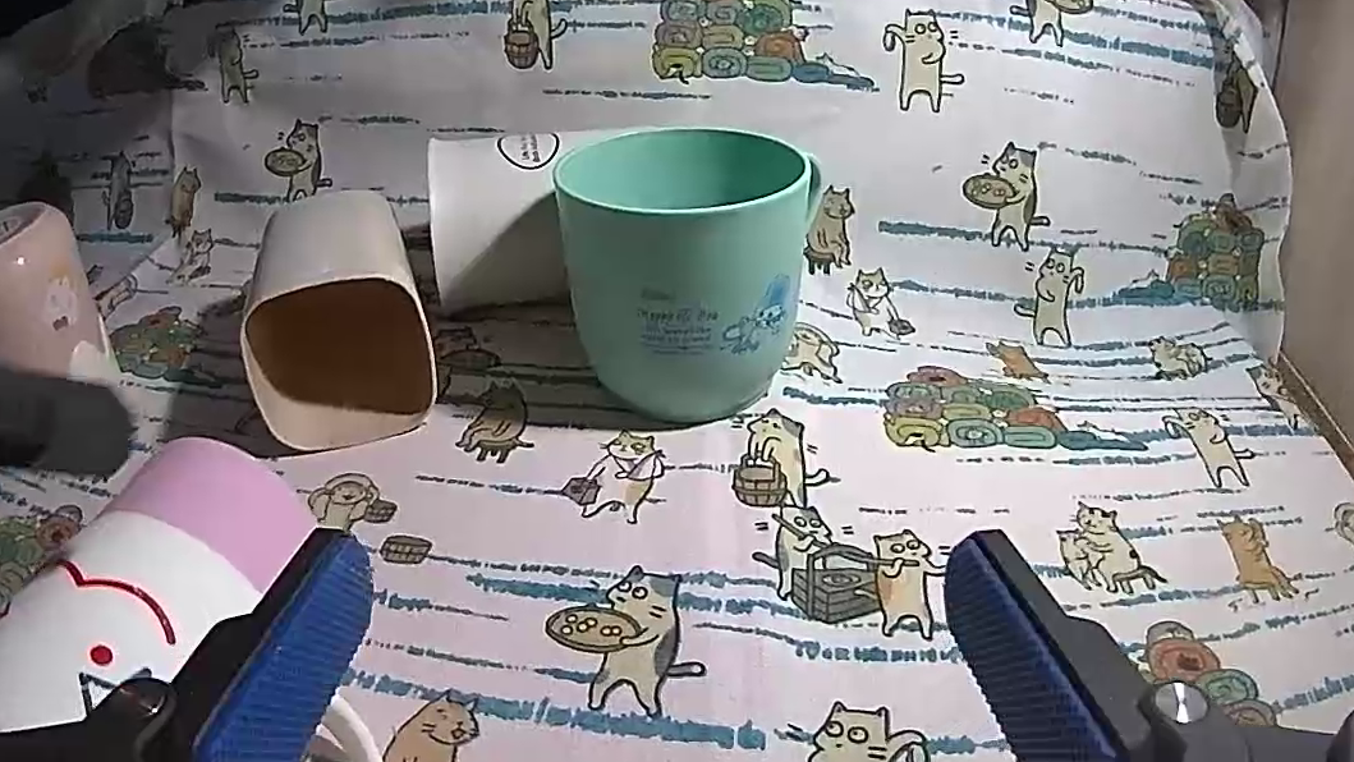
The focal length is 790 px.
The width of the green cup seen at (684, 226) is 81 millimetres.
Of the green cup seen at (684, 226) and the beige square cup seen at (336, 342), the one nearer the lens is the green cup.
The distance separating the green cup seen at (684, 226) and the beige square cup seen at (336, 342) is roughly 172 millimetres.
